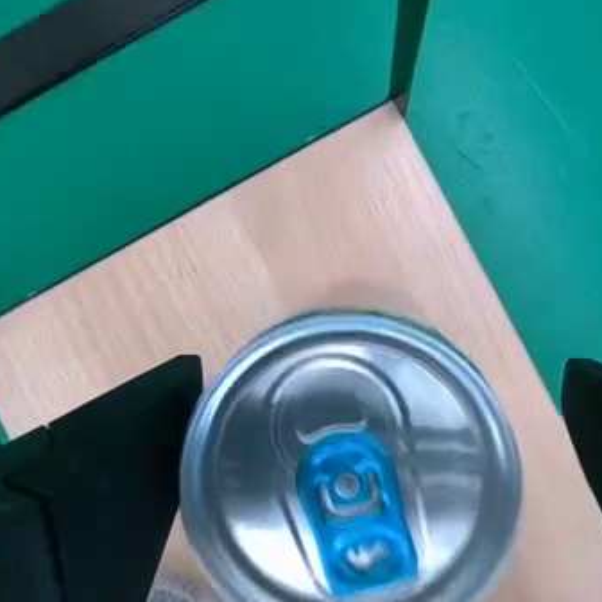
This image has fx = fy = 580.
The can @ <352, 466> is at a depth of nine centimetres.
